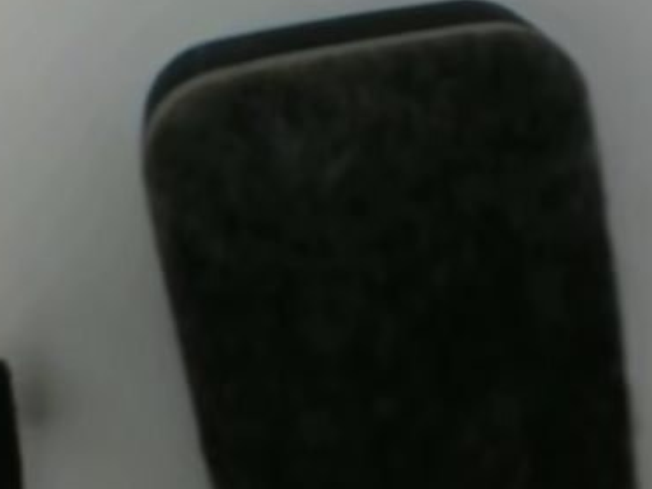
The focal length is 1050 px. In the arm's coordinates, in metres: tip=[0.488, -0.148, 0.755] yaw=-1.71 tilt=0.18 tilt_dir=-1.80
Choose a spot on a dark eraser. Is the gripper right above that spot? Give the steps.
Dark eraser: at (456, 368)
Where the gripper would land: (384, 409)
Error right in the image ≈ 0.007 m
Error up in the image ≈ 0.007 m
Image right, in the arm's axes = (cos(yaw), sin(yaw)) = (cos(-1.71), sin(-1.71)) = (-0.139, -0.990)
Image up, in the arm's axes = (-sin(yaw), cos(yaw)) = (0.990, -0.139)
Move = error right × image right + error up × image up = 0.007 × (-0.139, -0.990) + 0.007 × (0.990, -0.139) = (0.006, -0.008) m
New position = tip + move = (0.488, -0.148) + (0.006, -0.008) = (0.494, -0.156) m
Distance to move = √(0.006² + (-0.008)²) = 0.010 m
Lined up (within 0.02 m)? 0.010 < 0.02, so yes
